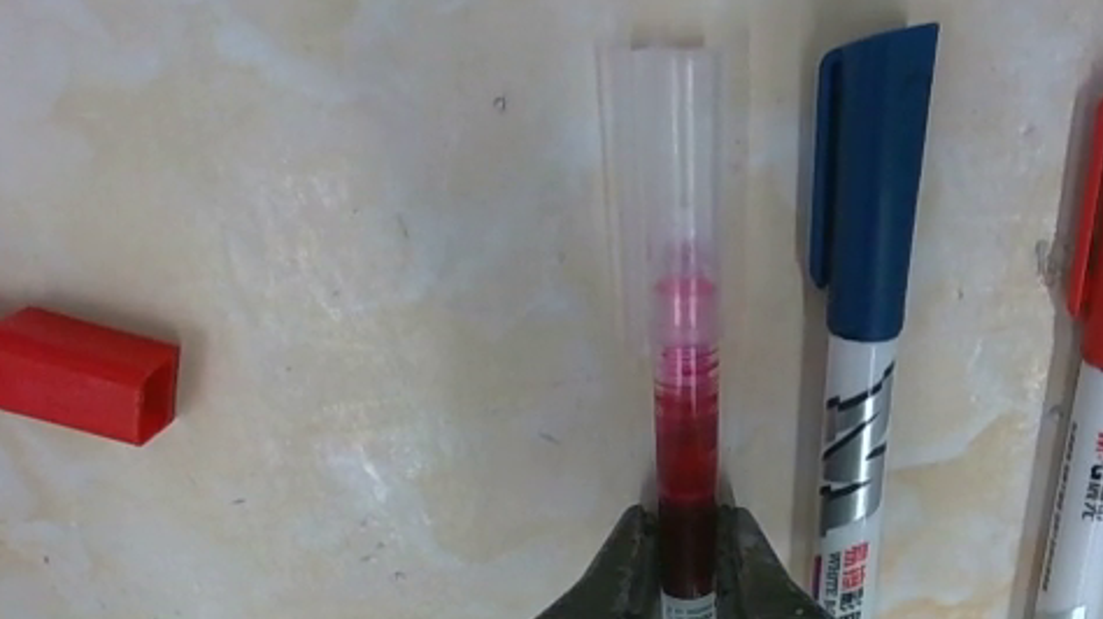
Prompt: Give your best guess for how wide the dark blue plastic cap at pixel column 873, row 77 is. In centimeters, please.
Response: 1.4cm

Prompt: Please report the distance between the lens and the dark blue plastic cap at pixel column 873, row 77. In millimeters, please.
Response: 115mm

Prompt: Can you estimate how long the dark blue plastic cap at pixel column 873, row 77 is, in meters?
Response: 0.040m

